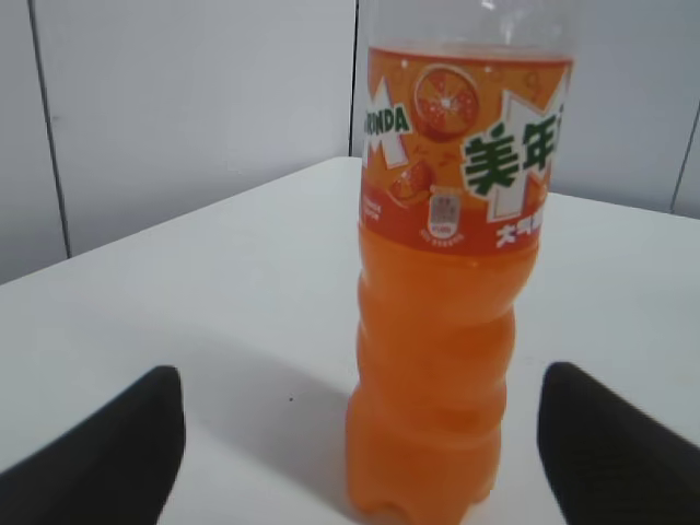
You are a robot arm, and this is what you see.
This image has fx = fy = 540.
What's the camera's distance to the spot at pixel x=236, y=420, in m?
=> ~0.285 m.
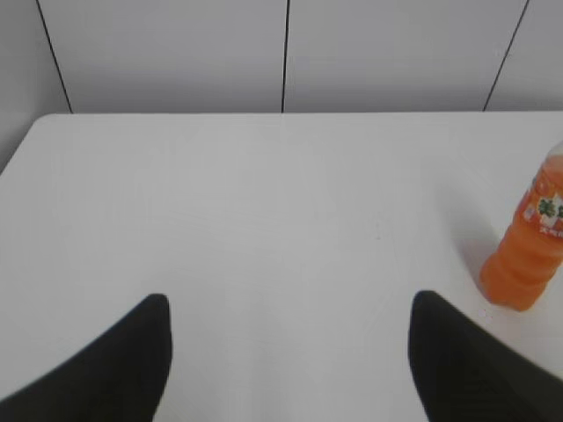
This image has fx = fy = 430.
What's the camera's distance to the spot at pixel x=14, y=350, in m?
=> ~0.373 m.
